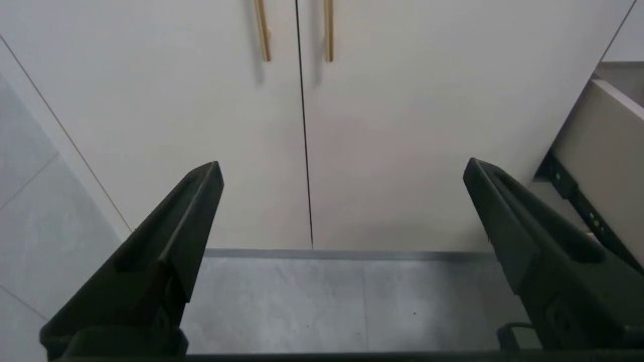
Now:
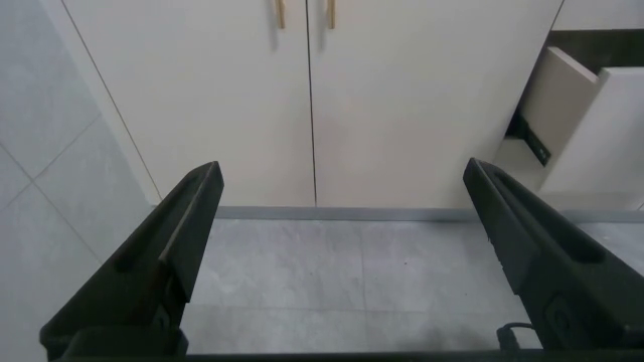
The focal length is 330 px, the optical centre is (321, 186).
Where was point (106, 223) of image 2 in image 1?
[66, 280]
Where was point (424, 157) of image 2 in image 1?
[437, 200]
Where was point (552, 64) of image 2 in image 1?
[597, 101]
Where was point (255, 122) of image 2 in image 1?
[239, 163]
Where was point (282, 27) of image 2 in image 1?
[268, 59]
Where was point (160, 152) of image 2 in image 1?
[131, 194]
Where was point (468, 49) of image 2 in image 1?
[497, 84]
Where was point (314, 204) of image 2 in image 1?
[310, 247]
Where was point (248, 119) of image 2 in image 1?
[231, 160]
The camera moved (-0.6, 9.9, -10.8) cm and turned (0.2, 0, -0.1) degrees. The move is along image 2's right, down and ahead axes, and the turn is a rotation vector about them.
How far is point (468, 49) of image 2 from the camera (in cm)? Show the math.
Match in image 1: (497, 84)
Lens distortion: small
Without the rotation = (497, 84) rotated by (-0.2, 0, 0.1) degrees = (497, 86)
Shift in y = 86 - 49 = 37 px
Pixels from centre = 86 - 186 = -100 px
Depth = (focal length · move down - pixels from centre · move ahead) / shift = (330 · 9.9 - (-100) · (-10.8)) / 37 = (3267 - 1080) / 37 = 2187 / 37 = 59.1 cm
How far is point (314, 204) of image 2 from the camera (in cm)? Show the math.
Match in image 1: (310, 247)
Lens distortion: small
Without the rotation = (310, 247) rotated by (-0.2, 0, 0.1) degrees = (310, 248)
Shift in y = 248 - 204 = 44 px
Pixels from centre = 248 - 186 = 62 px
Depth = (focal length · move down - pixels from centre · move ahead) / shift = (330 · 9.9 - 62 · (-10.8)) / 44 = (3267 - (-669.6)) / 44 = 3936.6 / 44 = 89.5 cm
